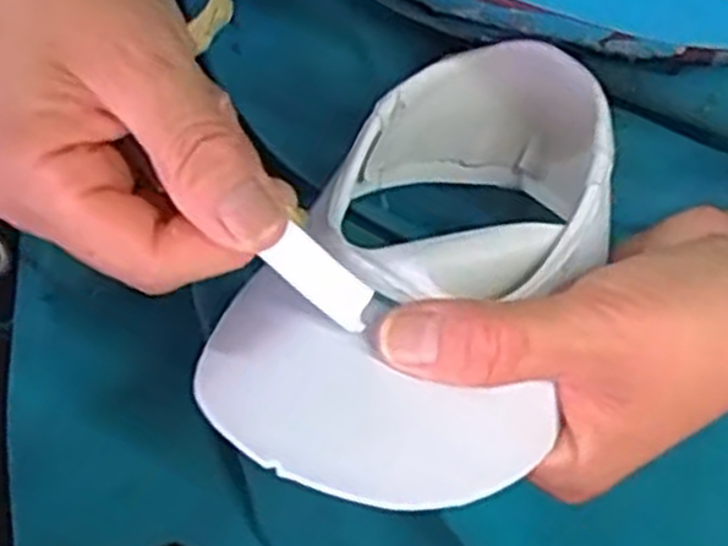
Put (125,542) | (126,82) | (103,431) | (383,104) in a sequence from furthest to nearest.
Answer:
(125,542) > (103,431) > (383,104) > (126,82)

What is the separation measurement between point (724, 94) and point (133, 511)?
312 mm

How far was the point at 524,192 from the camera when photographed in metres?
0.340

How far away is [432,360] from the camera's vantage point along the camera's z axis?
236 mm

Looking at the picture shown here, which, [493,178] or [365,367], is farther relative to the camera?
[493,178]

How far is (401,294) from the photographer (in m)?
0.255

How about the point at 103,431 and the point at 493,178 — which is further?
the point at 103,431

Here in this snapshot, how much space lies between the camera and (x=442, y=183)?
34.3cm

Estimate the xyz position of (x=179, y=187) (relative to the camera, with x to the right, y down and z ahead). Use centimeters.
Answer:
(-4.5, -2.1, 23.0)

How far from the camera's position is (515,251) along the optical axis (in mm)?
268

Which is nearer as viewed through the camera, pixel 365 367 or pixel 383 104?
pixel 365 367

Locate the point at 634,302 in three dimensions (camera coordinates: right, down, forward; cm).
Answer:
(6.7, 0.7, 23.6)

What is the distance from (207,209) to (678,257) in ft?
0.407

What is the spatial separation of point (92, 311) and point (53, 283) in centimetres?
2.0

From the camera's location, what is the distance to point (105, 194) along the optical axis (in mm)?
233

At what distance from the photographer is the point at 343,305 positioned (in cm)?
24.0

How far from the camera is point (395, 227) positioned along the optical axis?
342mm

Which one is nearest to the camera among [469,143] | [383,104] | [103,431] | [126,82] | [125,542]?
[126,82]

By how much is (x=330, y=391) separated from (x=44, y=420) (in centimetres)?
21.0

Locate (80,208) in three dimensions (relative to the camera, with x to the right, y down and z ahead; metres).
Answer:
(-0.069, -0.016, 0.230)

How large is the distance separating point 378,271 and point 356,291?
20 millimetres

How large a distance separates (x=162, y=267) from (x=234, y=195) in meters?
0.026

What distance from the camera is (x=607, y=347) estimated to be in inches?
9.14
